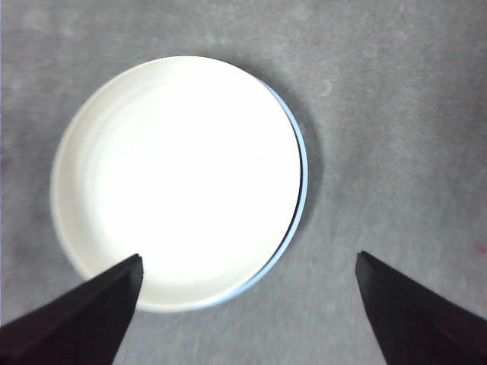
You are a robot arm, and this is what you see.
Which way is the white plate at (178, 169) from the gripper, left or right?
left

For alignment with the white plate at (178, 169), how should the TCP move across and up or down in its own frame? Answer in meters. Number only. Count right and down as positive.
-0.064, 0.029

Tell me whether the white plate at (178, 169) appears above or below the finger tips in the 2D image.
above

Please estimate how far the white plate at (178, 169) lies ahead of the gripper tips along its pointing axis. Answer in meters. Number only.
0.186

